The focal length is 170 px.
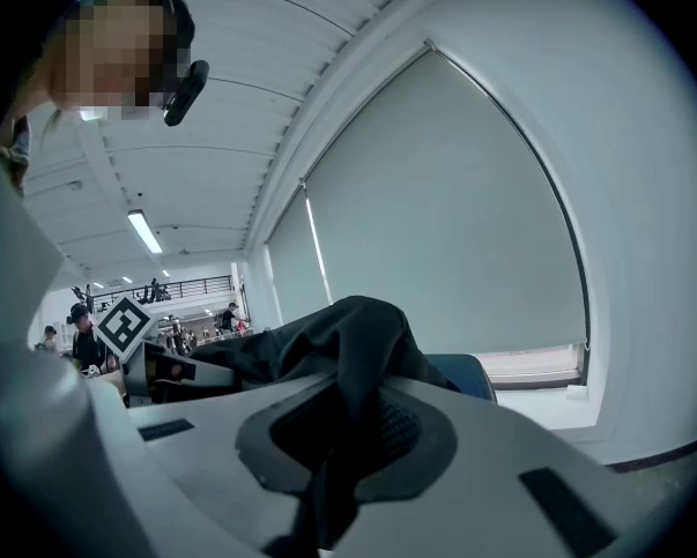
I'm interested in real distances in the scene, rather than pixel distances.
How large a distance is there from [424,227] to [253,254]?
3.51 m

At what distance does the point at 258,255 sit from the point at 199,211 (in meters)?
1.35

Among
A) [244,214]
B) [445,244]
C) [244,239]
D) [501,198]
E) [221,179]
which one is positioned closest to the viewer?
[501,198]

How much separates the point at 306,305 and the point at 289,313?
704mm

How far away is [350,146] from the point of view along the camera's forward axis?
4.075 ft

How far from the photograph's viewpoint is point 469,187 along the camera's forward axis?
0.68m

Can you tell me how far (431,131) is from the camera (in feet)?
2.48

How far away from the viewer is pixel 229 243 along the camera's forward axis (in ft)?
10.78

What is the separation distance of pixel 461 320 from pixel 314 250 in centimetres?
148.9

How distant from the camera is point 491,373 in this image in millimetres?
789

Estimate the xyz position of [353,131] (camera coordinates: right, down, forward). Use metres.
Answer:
(0.030, -1.236, 1.200)

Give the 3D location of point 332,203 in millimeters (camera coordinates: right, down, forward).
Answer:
(-149, -682, 1507)

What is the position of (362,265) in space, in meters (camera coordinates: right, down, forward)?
(0.105, -0.105, 1.315)

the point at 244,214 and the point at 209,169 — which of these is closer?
the point at 209,169

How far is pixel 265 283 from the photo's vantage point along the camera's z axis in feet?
10.21

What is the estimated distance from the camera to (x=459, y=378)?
0.48m

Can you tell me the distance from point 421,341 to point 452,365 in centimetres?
46.9

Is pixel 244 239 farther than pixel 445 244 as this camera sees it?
Yes

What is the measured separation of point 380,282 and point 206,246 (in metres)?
3.74

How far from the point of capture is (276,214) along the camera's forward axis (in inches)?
94.31

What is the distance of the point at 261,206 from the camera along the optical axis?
2250mm

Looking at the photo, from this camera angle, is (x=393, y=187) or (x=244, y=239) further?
(x=244, y=239)

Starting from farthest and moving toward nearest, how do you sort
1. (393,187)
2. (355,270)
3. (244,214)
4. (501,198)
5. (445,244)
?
(244,214)
(355,270)
(393,187)
(445,244)
(501,198)
